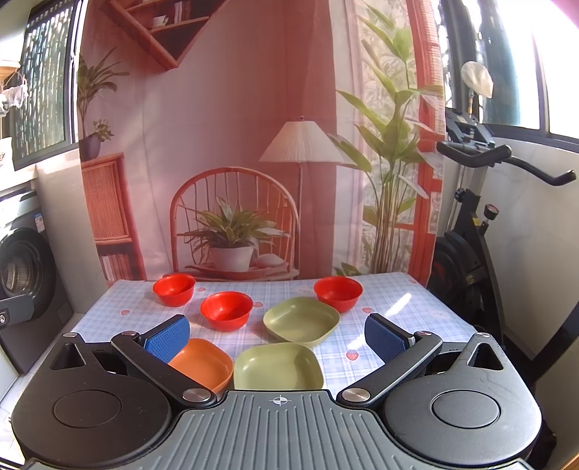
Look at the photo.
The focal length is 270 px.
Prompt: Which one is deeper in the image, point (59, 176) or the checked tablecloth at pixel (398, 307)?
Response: Point (59, 176), it's more distant.

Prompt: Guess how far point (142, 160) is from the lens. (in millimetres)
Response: Somewhere near 734 millimetres.

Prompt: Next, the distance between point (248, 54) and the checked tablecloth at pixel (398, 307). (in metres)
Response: Roughly 0.802 metres.

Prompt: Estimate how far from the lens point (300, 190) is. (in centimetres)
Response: 79.6 centimetres.

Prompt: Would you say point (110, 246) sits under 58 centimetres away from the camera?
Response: Nope.

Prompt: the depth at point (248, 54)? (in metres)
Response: 0.621 metres from the camera.

